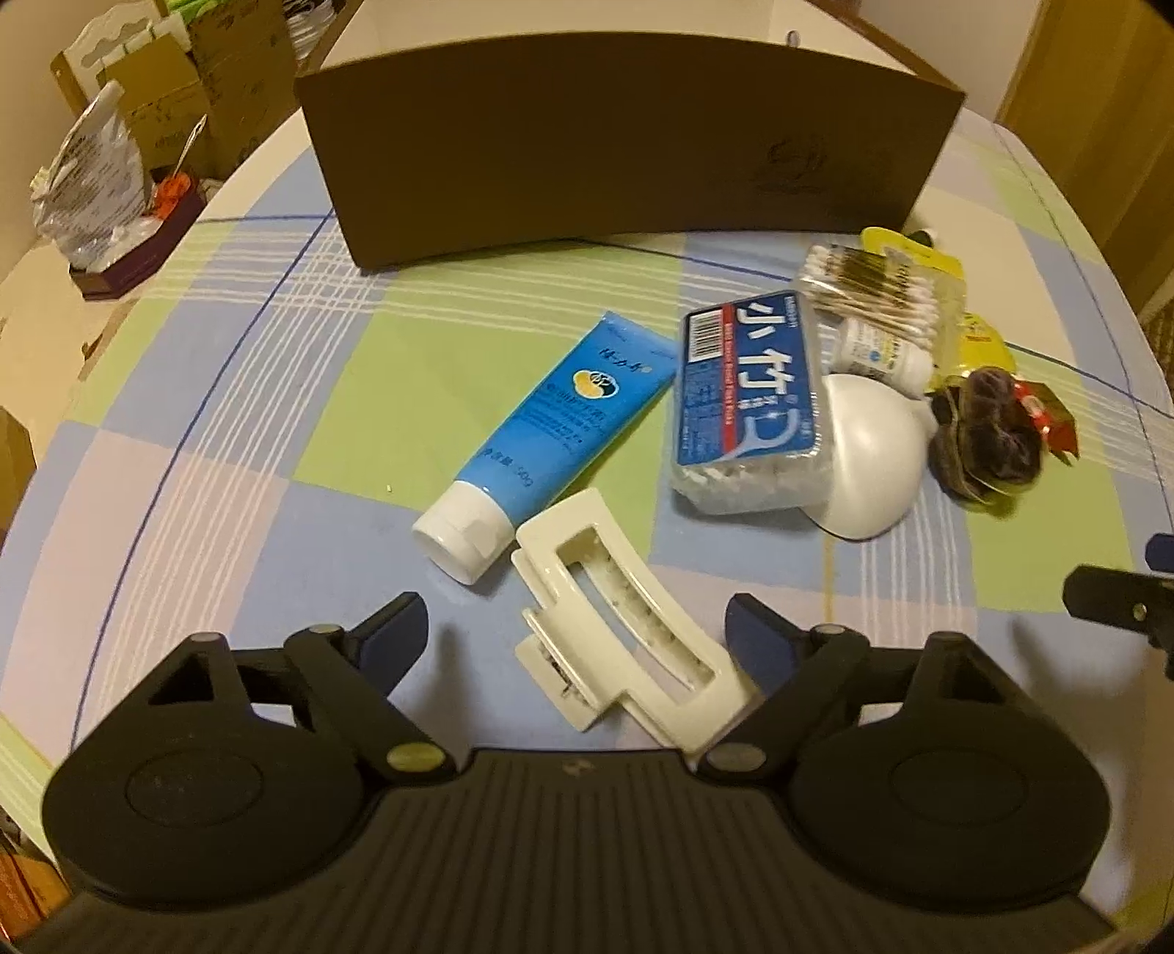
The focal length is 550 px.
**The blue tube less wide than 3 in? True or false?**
true

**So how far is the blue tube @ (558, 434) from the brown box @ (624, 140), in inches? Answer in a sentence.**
The brown box lies at a distance from the blue tube of about 5.7 in.

